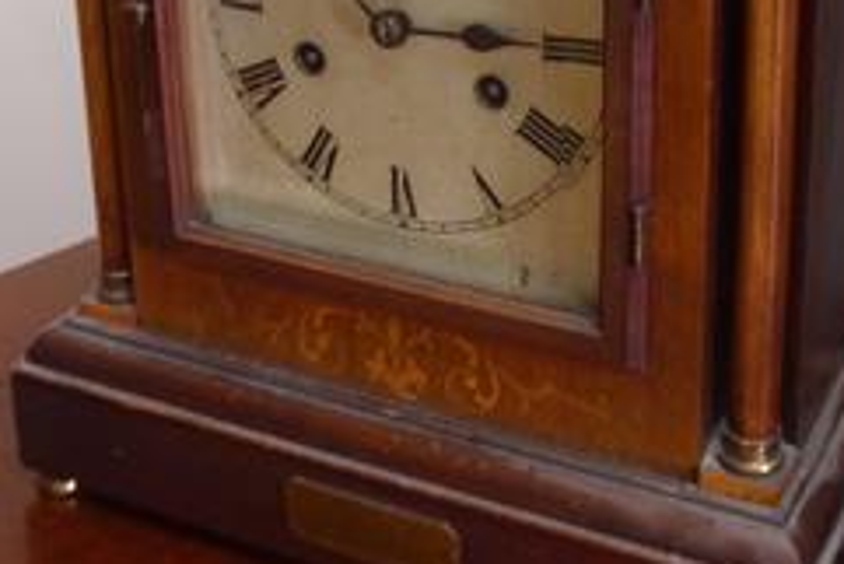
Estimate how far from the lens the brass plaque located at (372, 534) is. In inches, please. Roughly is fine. 34
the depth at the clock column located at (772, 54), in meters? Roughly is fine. 0.80
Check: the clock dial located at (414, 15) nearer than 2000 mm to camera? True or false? True
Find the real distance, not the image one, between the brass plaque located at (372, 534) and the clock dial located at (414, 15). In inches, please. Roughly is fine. 7
